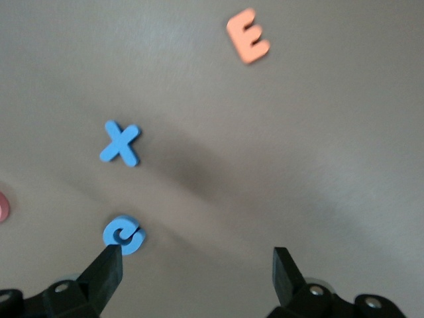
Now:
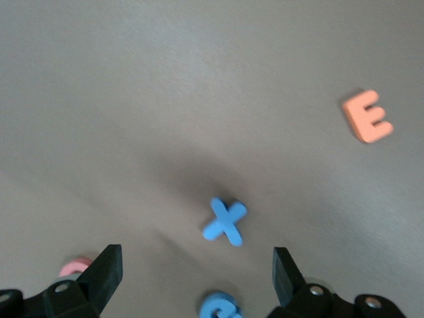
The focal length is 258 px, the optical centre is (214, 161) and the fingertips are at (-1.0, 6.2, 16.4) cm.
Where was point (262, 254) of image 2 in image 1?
[158, 174]
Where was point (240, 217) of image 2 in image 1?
[134, 138]
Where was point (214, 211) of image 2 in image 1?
[109, 134]
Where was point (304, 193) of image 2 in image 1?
[195, 114]
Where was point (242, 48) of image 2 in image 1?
out of view
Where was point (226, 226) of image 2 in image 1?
[120, 147]
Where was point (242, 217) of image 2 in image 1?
[135, 138]
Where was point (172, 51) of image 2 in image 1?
out of view
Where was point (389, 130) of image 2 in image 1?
[266, 49]
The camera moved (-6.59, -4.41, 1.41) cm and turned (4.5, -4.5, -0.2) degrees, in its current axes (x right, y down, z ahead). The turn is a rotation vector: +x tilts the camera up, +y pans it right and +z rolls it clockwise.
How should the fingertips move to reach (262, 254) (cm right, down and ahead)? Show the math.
In image 1: (158, 174)
Lens distortion: small
With the camera's turn undone = (158, 174) rotated by (-4.5, 4.5, 0.2) degrees = (179, 194)
Shift in x = 179 - 262 = -83 px
Pixels from centre = 179 - 214 = -35 px
Depth = (focal length × move right - pixels from centre × move ahead) / shift = (258 × (-6.59) - (-35) × 1.41) / (-83) = (-1700.22 - (-49.35)) / (-83) = -1650.87 / (-83) = 19.9 cm
Right of the camera = (x - centre x) × depth / focal length = (262 - 214) × 19.9 / 258 = 3.7 cm
Down from the camera = (y - centre y) × depth / focal length = (254 - 161) × 19.9 / 258 = 7.2 cm
From the fingertips = (right, down, depth) - fingertips = (3.7, 7.2, 19.9) - (-1.0, 6.2, 16.4) = (4.7, 1.0, 3.5) cm
Is that point where the fingertips would close? no
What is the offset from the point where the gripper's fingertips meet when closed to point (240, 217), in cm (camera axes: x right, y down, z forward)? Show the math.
In image 1: (134, 138)
Lens distortion: small
With the camera's turn undone = (134, 138) rotated by (-4.5, 4.5, 0.2) degrees = (156, 158)
Shift in x = 156 - 240 = -84 px
Pixels from centre = 156 - 214 = -58 px
Depth = (focal length × move right - pixels from centre × move ahead) / shift = (258 × (-6.59) - (-58) × 1.41) / (-84) = (-1700.22 - (-81.78)) / (-84) = -1618.44 / (-84) = 19.3 cm
Right of the camera = (x - centre x) × depth / focal length = (240 - 214) × 19.3 / 258 = 1.9 cm
Down from the camera = (y - centre y) × depth / focal length = (217 - 161) × 19.3 / 258 = 4.2 cm
From the fingertips = (right, down, depth) - fingertips = (1.9, 4.2, 19.3) - (-1.0, 6.2, 16.4) = (2.9, -2.0, 2.9) cm
Is that point where the fingertips would close? no
